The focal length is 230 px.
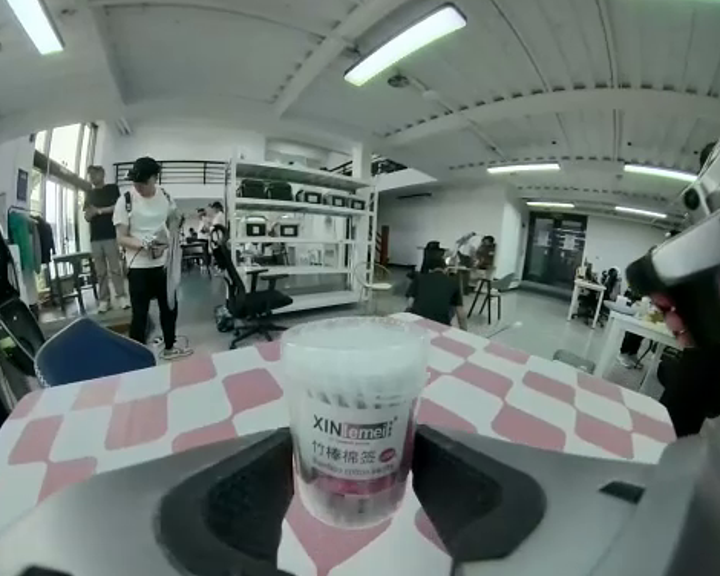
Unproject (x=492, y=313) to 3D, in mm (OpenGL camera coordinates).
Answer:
(2430, -417, -3898)

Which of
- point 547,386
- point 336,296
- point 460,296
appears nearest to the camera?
point 547,386

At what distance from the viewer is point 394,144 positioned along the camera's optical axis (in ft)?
12.397

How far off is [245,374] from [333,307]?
3.329 metres

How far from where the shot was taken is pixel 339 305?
3.718 meters

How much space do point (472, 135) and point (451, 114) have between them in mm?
650

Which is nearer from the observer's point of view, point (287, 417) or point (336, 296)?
point (287, 417)

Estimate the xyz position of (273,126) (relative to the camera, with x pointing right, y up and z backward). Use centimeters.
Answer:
(-122.8, 239.2, -296.2)

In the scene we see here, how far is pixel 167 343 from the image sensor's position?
1742 mm

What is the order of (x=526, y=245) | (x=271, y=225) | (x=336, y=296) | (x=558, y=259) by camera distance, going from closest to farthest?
(x=271, y=225) < (x=336, y=296) < (x=558, y=259) < (x=526, y=245)

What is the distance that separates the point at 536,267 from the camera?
599.3cm

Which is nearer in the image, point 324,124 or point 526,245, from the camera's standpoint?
point 324,124

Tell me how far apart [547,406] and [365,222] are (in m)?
3.810

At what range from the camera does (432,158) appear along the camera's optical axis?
4.527 meters

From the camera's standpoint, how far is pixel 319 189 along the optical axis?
124.38 inches

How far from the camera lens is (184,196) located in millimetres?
6332

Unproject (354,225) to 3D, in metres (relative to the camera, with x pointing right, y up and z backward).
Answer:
(-0.088, 1.052, -3.886)

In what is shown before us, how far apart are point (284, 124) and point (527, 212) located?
22.427 feet

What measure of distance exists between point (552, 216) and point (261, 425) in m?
8.074

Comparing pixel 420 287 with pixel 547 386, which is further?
pixel 420 287

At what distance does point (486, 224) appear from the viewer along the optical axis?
5489mm

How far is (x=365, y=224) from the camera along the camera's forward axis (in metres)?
3.838

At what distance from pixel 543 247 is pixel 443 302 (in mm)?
6112
